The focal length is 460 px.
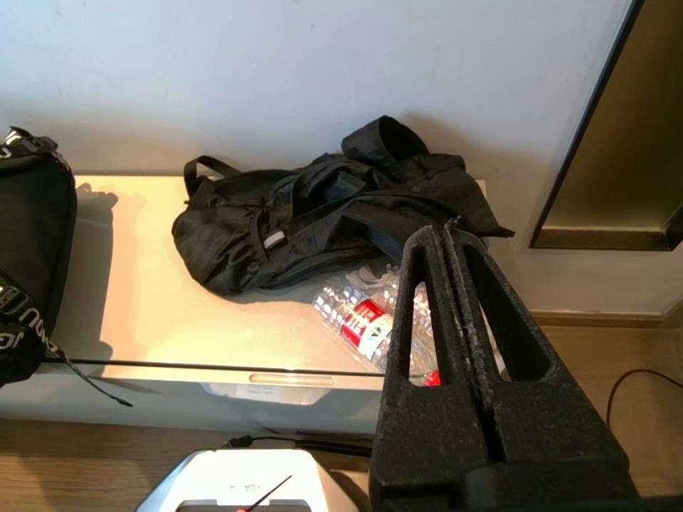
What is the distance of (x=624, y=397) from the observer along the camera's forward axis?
1.274 meters

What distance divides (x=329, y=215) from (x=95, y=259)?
0.441 m

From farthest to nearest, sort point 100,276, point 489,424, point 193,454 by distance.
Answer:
point 193,454
point 100,276
point 489,424

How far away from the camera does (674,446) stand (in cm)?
119.5

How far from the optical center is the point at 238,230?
2.234ft

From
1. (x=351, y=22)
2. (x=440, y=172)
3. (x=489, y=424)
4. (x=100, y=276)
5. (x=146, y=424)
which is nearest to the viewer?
(x=489, y=424)

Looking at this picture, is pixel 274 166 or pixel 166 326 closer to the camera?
pixel 166 326

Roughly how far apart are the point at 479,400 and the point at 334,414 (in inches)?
32.99

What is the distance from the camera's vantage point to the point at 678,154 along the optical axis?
0.734 meters

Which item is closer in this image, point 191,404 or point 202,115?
point 202,115

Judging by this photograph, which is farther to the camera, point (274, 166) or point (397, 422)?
point (274, 166)

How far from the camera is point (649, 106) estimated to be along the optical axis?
2.093 feet

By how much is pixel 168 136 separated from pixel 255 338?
1.239ft

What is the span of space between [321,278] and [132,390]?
0.370m

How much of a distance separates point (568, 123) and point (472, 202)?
203 mm

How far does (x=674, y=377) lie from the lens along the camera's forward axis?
4.188 ft

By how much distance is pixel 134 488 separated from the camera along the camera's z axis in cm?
127.5

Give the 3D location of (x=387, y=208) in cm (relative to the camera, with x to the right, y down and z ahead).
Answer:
(6.3, -6.4, 61.7)

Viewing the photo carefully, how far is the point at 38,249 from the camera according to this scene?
0.660 m

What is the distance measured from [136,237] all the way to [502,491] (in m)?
0.852

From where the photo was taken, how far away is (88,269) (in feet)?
2.625

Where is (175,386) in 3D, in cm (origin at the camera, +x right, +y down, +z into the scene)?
(-25.3, 20.1, 72.4)

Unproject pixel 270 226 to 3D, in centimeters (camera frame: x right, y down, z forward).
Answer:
(-10.2, -4.3, 68.4)
